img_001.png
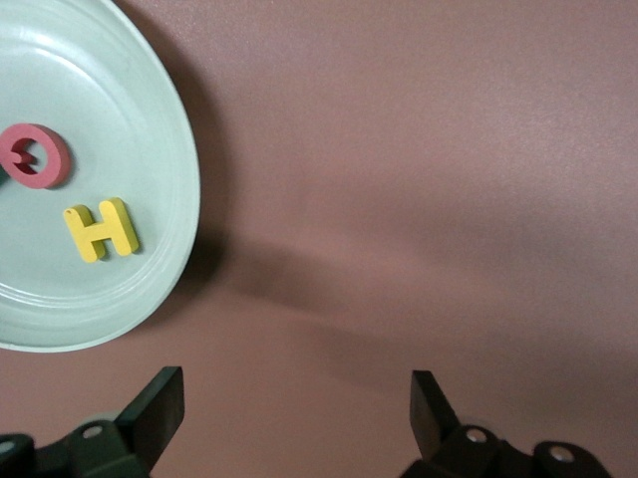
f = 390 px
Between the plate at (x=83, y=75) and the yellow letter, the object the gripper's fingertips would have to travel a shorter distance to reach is the yellow letter.
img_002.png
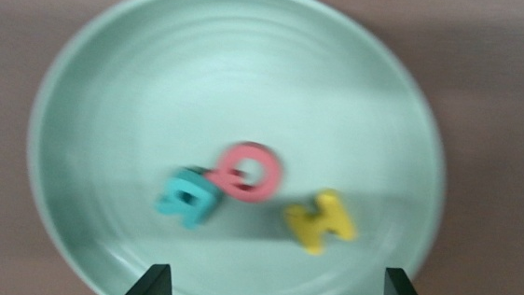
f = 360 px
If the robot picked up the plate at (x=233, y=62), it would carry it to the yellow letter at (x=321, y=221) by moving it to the right in the frame.
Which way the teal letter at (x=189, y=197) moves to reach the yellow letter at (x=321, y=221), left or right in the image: right.
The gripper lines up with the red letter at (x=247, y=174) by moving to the left.
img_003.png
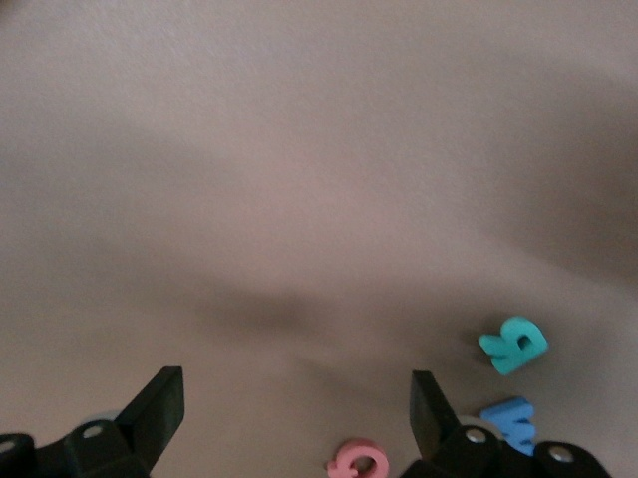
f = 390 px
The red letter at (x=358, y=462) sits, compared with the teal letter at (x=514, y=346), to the left in the photo.
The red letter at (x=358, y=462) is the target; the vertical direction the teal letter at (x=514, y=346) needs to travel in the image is down.
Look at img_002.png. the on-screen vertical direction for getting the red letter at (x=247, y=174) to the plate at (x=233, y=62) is up
